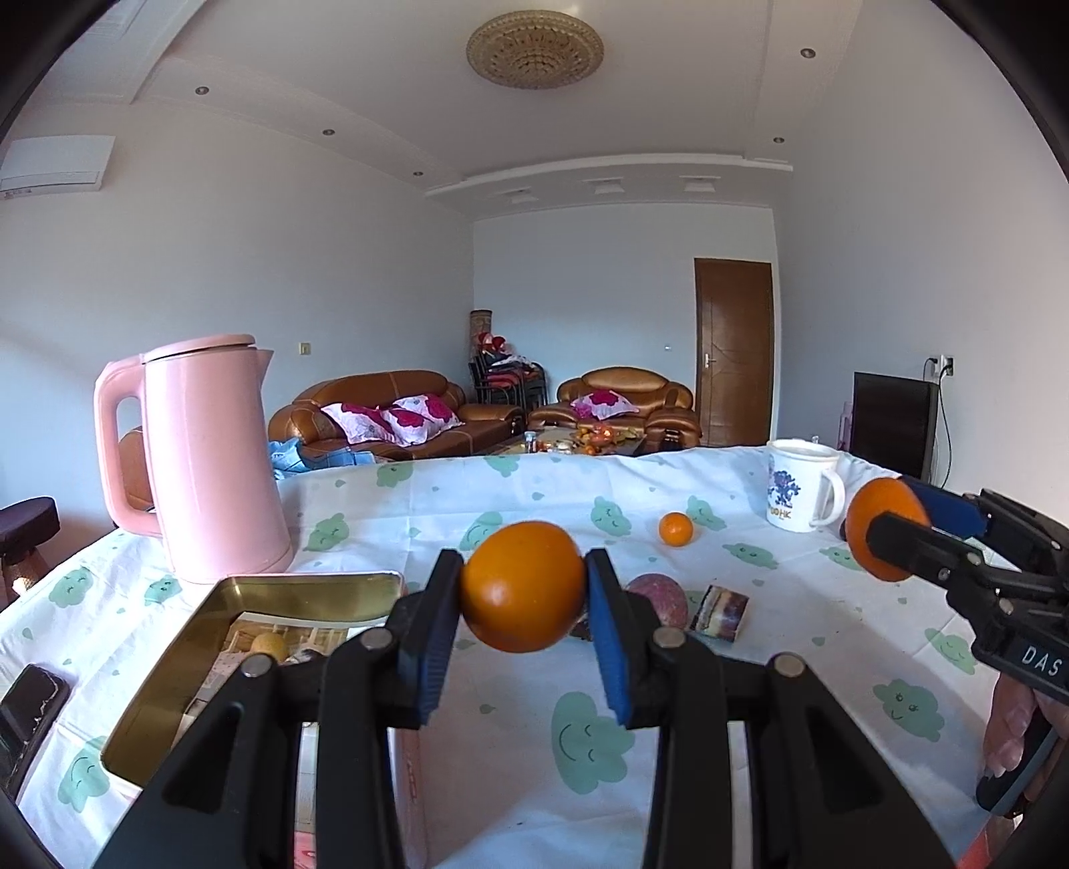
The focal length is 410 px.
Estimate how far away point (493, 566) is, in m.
0.103
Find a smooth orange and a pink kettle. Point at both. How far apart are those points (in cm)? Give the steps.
Smooth orange: pixel (525, 577), depth ≈ 10.1 cm
Pink kettle: pixel (220, 523), depth ≈ 28.7 cm
Offset across the image ≈ 27.1 cm
Depth offset = 28.7 - 10.1 = 18.6 cm
Total distance = √(offset across the image² + depth offset²) = √(27.1² + 18.6²) = 32.9 cm
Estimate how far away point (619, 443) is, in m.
2.370
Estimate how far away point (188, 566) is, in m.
0.275
